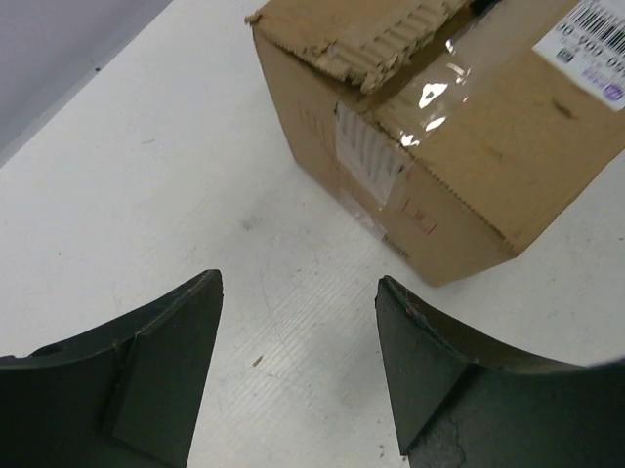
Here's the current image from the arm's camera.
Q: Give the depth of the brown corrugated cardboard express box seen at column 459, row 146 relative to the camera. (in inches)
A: 6.7 in
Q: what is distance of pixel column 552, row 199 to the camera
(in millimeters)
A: 165 mm
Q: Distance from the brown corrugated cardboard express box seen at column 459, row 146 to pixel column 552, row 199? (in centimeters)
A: 4.6 cm
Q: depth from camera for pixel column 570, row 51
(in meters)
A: 0.173 m
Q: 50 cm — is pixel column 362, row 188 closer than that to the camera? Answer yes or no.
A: Yes
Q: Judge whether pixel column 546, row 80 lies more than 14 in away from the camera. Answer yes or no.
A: No
